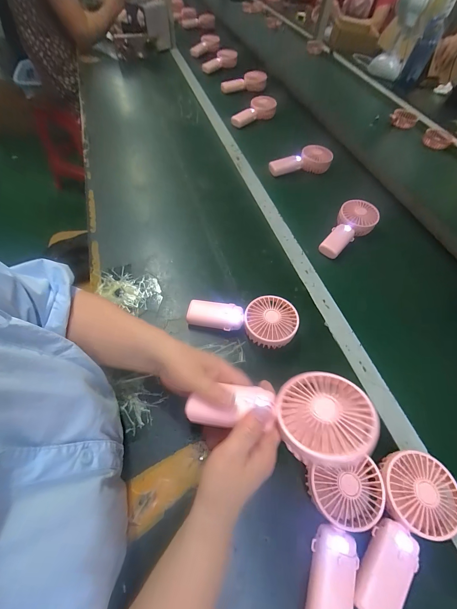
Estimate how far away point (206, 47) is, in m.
1.202
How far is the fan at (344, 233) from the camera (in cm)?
61.3
